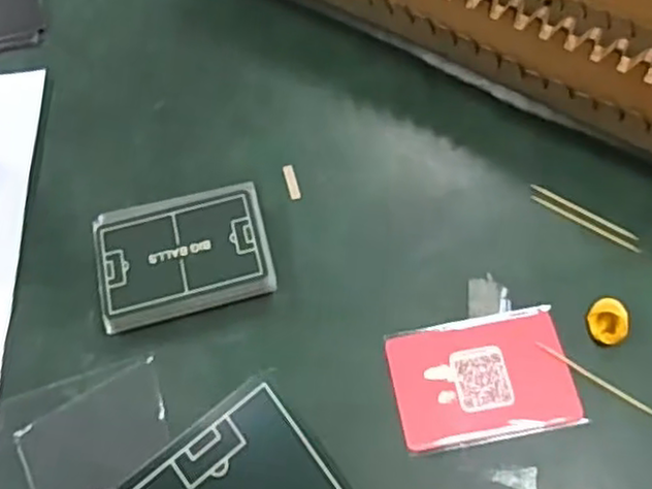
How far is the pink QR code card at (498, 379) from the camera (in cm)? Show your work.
Edges: (395, 402), (568, 367)
Real size ≈ 8.7 cm
Size in pixels = √((568 − 395)² + (402 − 367)²) = 177 px
Focal length ≈ 700 px
Depth = focal length × real size / size in pixels = 700 × 8.7 / 177 = 34.4 cm
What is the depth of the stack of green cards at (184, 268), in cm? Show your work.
Edges: (97, 277), (266, 237)
Real size ≈ 9.3 cm
Size in pixels = √((266 − 97)² + (277 − 237)²) = 174 px
Depth = focal length × real size / size in pixels = 700 × 9.3 / 174 = 37.4 cm
